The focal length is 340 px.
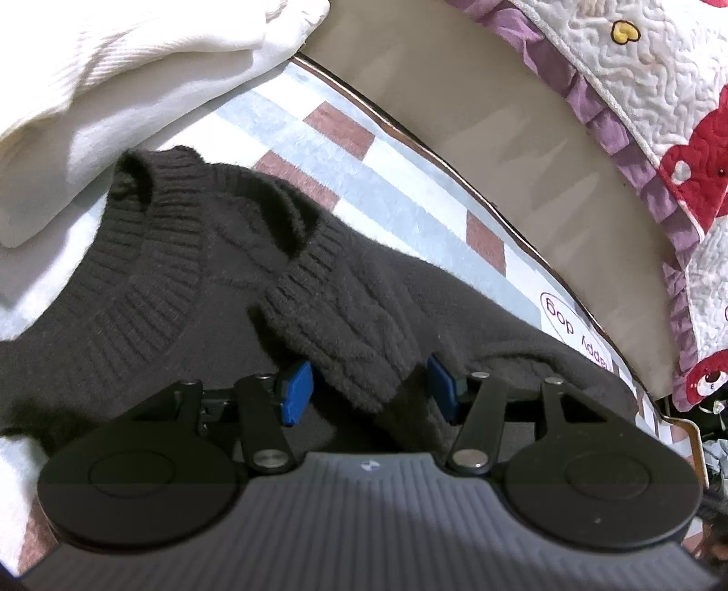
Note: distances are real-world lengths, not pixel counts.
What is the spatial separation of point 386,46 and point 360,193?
0.707 feet

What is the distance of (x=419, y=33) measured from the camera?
12.21 inches

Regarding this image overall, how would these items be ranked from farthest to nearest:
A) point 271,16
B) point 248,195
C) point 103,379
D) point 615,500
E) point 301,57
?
point 301,57 > point 271,16 > point 248,195 > point 103,379 > point 615,500

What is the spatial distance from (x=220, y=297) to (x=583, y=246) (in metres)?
0.495

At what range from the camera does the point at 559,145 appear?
0.352 m

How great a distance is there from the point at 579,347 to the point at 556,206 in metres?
0.208

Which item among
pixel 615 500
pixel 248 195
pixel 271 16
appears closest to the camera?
pixel 615 500

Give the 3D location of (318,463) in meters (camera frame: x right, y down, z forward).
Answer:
(-0.009, 0.037, 0.062)

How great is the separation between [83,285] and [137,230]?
0.041 metres

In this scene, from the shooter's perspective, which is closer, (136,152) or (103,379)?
(103,379)

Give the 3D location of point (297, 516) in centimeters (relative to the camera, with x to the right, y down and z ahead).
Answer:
(-1.1, 3.9, 4.7)

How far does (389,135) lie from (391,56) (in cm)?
10.5

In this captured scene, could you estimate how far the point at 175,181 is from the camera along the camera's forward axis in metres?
0.156

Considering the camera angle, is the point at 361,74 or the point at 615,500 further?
the point at 361,74

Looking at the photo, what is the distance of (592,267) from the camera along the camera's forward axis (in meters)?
0.453

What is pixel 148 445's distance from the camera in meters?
0.057

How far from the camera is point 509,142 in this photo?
37.4cm

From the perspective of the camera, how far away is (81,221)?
0.443ft

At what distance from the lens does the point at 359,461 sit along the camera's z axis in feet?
0.206

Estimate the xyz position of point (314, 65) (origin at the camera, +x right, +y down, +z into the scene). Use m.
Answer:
(-0.062, -0.277, 0.359)

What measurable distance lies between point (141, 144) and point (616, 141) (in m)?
0.481

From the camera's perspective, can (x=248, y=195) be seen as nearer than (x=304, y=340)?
No

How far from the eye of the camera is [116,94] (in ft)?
0.370
